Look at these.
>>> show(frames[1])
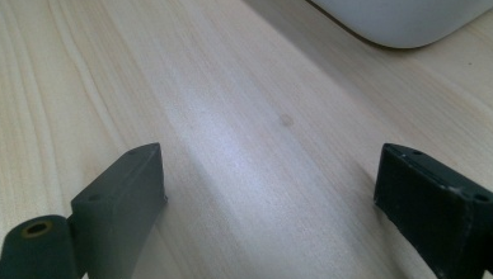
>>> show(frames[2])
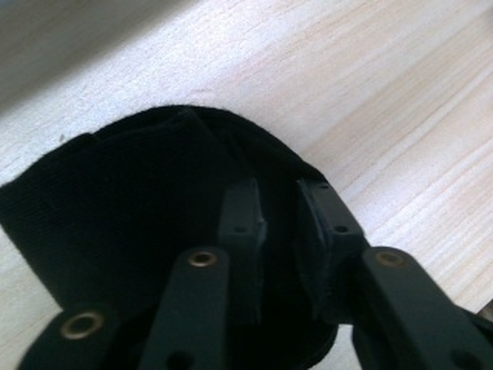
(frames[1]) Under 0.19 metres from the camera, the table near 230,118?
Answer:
Yes
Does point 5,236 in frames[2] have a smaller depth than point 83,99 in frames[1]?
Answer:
Yes
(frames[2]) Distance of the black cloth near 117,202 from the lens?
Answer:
Roughly 0.091 metres
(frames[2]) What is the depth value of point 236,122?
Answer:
Roughly 0.106 metres
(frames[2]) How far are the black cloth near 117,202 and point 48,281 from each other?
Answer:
Roughly 0.029 metres
